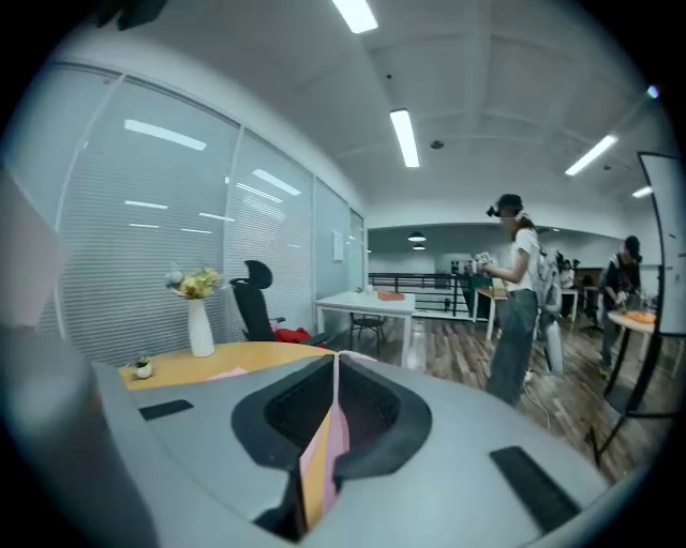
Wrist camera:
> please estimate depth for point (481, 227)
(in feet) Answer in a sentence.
It's 10.2 feet away.
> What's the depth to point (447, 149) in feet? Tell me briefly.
Approximately 7.4 feet.
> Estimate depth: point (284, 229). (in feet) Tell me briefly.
Looks like 5.1 feet.
